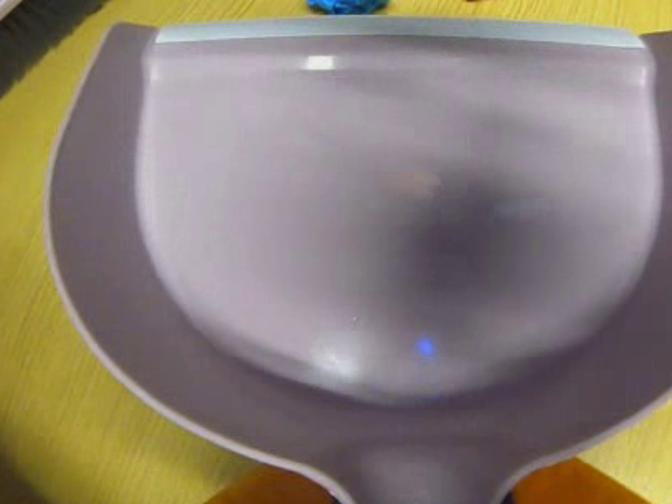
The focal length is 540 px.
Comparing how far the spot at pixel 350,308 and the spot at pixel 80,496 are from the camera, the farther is the spot at pixel 80,496.
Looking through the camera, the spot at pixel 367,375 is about 16.2 centimetres away.
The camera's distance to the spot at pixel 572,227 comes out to 16.3 centimetres.
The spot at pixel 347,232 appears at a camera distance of 17.4 centimetres.
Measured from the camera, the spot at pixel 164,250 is 17.5 centimetres away.
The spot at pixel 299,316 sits 17.0 centimetres from the camera.
